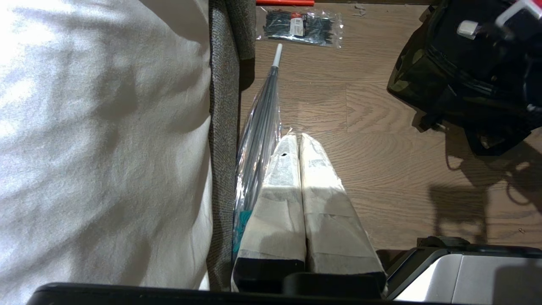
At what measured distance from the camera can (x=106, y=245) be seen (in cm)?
14.1

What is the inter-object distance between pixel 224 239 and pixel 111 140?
0.967ft

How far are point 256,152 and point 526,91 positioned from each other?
55.0 cm

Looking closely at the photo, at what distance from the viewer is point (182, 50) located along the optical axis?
0.236m

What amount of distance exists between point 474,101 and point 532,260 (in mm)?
289

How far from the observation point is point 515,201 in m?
0.635

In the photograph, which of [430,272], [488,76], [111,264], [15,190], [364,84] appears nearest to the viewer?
[15,190]

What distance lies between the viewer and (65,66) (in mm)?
122

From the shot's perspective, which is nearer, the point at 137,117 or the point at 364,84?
the point at 137,117

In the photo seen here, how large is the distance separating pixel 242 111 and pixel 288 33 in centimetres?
24.9

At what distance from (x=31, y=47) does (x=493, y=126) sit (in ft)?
2.542

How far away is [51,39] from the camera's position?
11.8 centimetres

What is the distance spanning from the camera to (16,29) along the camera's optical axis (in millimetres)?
109

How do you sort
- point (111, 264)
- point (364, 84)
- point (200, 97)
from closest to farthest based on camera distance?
1. point (111, 264)
2. point (200, 97)
3. point (364, 84)

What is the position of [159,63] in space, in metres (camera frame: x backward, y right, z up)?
(-0.195, -0.079, 0.069)

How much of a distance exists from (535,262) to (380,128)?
37.3cm

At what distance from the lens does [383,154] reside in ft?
2.164

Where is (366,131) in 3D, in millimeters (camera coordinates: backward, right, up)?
(-671, 239, 67)

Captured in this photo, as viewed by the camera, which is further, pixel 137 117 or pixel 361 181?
pixel 361 181

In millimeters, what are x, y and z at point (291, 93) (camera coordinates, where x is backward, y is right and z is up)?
(-693, 56, 165)

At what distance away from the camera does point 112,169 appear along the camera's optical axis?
147 mm

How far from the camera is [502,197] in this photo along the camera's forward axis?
0.637m

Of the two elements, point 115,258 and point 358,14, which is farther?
point 358,14
